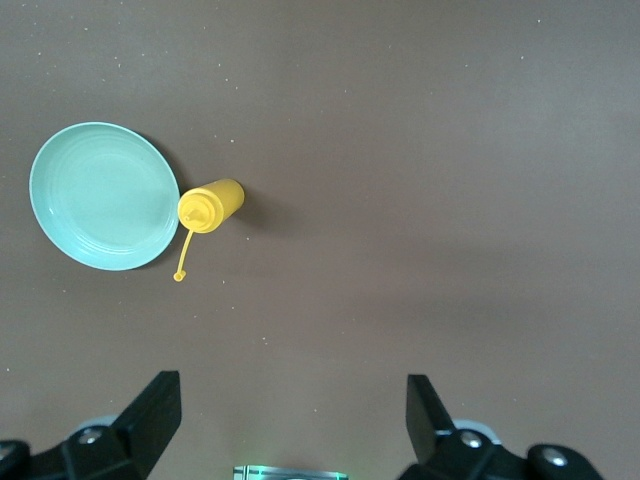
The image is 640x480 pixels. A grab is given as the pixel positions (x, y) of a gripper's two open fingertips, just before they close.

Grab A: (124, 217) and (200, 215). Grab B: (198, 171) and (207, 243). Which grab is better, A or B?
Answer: B

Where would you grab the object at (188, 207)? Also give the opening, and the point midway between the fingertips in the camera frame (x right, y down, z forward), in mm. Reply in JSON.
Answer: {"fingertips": [[188, 180], [223, 233]], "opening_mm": 68, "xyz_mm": [-126, -37, 418]}

